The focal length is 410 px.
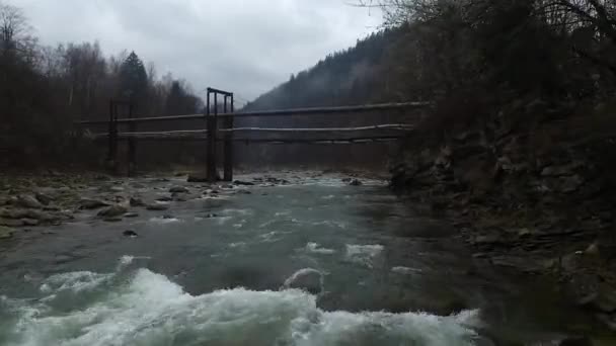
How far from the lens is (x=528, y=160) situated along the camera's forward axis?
7.18 metres

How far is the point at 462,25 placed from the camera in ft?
27.1

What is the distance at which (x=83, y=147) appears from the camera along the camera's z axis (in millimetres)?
27078

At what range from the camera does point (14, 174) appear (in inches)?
753

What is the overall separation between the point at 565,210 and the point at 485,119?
4310 mm

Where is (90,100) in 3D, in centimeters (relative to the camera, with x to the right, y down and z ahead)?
(-2328, -776, 4366)

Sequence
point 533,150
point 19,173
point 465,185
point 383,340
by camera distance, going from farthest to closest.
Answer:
point 19,173, point 465,185, point 533,150, point 383,340

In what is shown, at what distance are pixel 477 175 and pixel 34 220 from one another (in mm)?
10146

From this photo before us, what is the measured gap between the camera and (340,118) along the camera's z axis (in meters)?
54.1

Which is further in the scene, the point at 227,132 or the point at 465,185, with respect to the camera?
the point at 227,132

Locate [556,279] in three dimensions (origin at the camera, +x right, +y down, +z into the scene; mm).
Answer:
(3118, 1340, 5109)

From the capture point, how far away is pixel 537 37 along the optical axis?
6.74 meters

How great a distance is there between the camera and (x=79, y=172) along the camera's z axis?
24.3m

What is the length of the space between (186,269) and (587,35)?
711 centimetres

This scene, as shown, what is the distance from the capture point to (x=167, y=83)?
7812cm

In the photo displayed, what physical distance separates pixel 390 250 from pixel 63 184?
613 inches

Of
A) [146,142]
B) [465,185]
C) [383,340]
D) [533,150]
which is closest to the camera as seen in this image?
[383,340]

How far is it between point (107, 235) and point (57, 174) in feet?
52.7

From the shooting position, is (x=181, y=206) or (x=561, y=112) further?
(x=181, y=206)

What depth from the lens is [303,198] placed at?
47.7 ft

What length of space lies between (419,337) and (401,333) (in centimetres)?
18

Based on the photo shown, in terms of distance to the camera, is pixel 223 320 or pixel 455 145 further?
pixel 455 145

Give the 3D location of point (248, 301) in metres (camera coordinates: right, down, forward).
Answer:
(-0.68, 1.49, 4.69)
